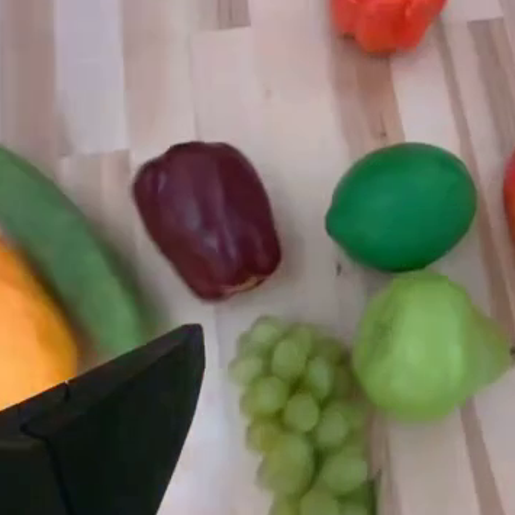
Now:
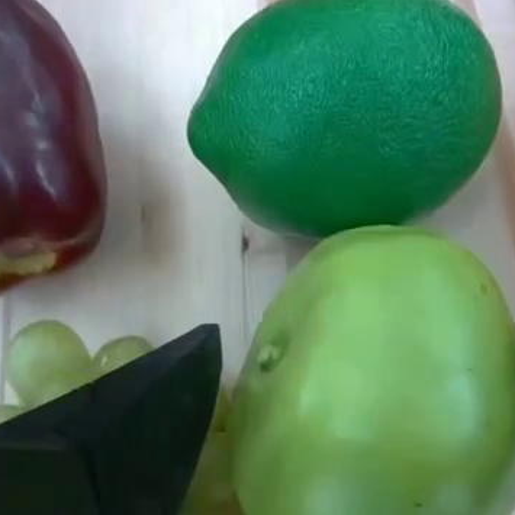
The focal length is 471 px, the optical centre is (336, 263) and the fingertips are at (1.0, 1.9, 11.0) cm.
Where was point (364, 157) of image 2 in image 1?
[412, 239]
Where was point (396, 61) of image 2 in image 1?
[426, 197]
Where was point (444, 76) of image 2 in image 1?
[449, 201]
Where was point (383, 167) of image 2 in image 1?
[420, 243]
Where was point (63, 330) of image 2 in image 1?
[276, 320]
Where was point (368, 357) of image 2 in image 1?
[421, 334]
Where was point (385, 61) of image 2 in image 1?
[421, 198]
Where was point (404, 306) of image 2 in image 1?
[433, 313]
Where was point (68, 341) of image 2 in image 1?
[279, 325]
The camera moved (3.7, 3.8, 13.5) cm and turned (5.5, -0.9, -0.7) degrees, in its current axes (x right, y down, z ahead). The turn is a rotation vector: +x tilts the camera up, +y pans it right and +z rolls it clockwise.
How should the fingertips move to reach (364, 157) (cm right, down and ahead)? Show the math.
In image 1: (412, 239)
Lens distortion: small
Without the rotation = (412, 239) rotated by (-5.5, 0.9, 0.7) degrees = (420, 285)
Shift in y = 285 - 157 = 128 px
Pixels from centre = 285 - 263 = 22 px
Depth = (focal length × move down - pixels from centre × move ahead) / shift = (471 × 3.8 - 22 × 13.5) / 128 = (1789.8 - 297) / 128 = 1492.8 / 128 = 11.7 cm
Right of the camera = (x - centre x) × depth / focal length = (364 - 336) × 11.7 / 471 = 0.7 cm
Down from the camera = (y - centre y) × depth / focal length = (157 - 263) × 11.7 / 471 = -2.6 cm
From the fingertips = (right, down, depth) - fingertips = (0.7, -2.6, 11.7) - (1.0, 1.9, 11.0) = (-0.3, -4.5, 0.7) cm
Between the fingers? no
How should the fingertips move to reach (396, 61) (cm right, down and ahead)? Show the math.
In image 1: (426, 197)
Lens distortion: small
Without the rotation = (426, 197) rotated by (-5.5, 0.9, 0.7) degrees = (433, 244)
Shift in y = 244 - 61 = 183 px
Pixels from centre = 244 - 263 = -19 px
Depth = (focal length × move down - pixels from centre × move ahead) / shift = (471 × 3.8 - (-19) × 13.5) / 183 = (1789.8 - (-256.5)) / 183 = 2046.3 / 183 = 11.2 cm
Right of the camera = (x - centre x) × depth / focal length = (396 - 336) × 11.2 / 471 = 1.4 cm
Down from the camera = (y - centre y) × depth / focal length = (61 - 263) × 11.2 / 471 = -4.8 cm
From the fingertips = (right, down, depth) - fingertips = (1.4, -4.8, 11.2) - (1.0, 1.9, 11.0) = (0.4, -6.7, 0.2) cm
Between the fingers? no
